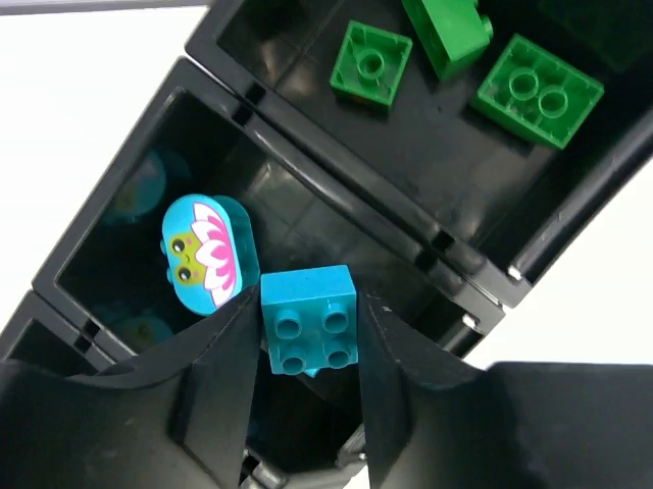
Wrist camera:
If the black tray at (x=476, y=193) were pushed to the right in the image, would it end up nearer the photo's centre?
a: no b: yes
a: no
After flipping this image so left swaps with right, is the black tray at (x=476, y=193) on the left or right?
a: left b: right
a: left
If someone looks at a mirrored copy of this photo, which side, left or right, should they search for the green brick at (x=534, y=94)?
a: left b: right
a: left
